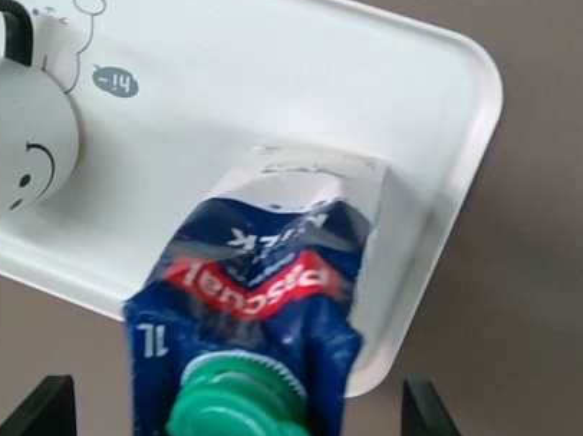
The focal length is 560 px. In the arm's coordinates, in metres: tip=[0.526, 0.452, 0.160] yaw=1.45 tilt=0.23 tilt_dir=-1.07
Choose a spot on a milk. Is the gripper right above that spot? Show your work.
Milk: at (247, 303)
Spot straight below the gripper: (244, 393)
Error right in the image ≈ 0.001 m
Error up in the image ≈ 0.029 m
Image right, in the arm's axes = (cos(yaw), sin(yaw)) = (cos(1.45), sin(1.45)) = (0.121, 0.993)
Image up, in the arm's axes = (-sin(yaw), cos(yaw)) = (-0.993, 0.121)
Move = error right × image right + error up × image up = 0.001 × (0.121, 0.993) + 0.029 × (-0.993, 0.121) = (-0.029, 0.005) m
Target = tip + move = (0.526, 0.452) + (-0.029, 0.005) = (0.497, 0.457) m
Distance to move = √((-0.029)² + 0.005²) = 0.029 m
Lined up (within 0.02 m)? 0.029 ≥ 0.02, so no
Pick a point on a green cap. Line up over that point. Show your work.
Green cap: at (244, 428)
Spot straight below the gripper: (244, 393)
Error right in the image ≈ 0.009 m
Error up in the image ≈ 0.017 m, after correcting for the viewing angle (in raw pixels, the point is below the landing spot)
Image right, in the arm's axes = (cos(yaw), sin(yaw)) = (cos(1.45), sin(1.45)) = (0.121, 0.993)
Image up, in the arm's axes = (-sin(yaw), cos(yaw)) = (-0.993, 0.121)
Move = error right × image right + error up × image up = 0.009 × (0.121, 0.993) + 0.017 × (-0.993, 0.121) = (-0.016, 0.011) m
Target = tip + move = (0.526, 0.452) + (-0.016, 0.011) = (0.510, 0.463) m
Distance to move = √((-0.016)² + 0.011²) = 0.019 m
Lined up already (within 0.02 m)? 0.019 < 0.02, so yes
